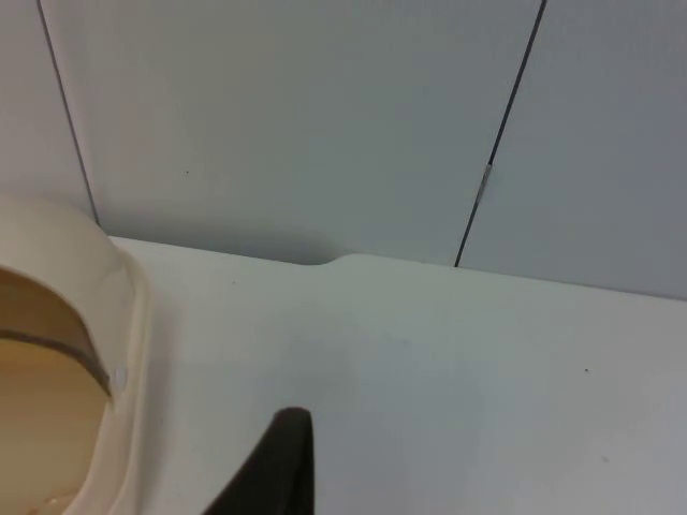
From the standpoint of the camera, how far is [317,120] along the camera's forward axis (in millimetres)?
588

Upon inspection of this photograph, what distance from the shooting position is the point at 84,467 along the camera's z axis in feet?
1.674

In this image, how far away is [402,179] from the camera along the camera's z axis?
24.67 inches

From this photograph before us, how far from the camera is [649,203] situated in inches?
24.19

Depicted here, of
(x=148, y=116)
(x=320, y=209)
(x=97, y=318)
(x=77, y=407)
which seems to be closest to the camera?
(x=97, y=318)

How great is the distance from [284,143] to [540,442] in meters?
0.356

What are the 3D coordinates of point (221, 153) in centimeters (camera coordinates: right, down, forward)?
(-11.6, -11.8, 63.0)

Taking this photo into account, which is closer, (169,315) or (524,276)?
(169,315)

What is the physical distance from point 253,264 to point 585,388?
35.2cm

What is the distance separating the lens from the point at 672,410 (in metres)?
0.616

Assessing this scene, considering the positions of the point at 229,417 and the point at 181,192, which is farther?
the point at 181,192

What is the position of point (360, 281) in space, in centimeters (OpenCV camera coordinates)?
(1.9, 0.6, 69.0)

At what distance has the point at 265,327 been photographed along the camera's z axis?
63.9 cm

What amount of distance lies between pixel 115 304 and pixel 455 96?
0.320 metres

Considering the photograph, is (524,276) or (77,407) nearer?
(77,407)

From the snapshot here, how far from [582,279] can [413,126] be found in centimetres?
26.6

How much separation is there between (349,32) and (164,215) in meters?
0.297

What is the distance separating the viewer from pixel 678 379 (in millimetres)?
641

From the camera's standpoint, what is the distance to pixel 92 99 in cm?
60.2

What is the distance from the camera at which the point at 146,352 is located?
1.507 feet

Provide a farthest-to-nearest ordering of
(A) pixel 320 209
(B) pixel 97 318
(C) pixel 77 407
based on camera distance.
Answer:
1. (A) pixel 320 209
2. (C) pixel 77 407
3. (B) pixel 97 318

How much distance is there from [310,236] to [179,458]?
270 millimetres

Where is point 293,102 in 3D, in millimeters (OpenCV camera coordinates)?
(-43, -153, 576)
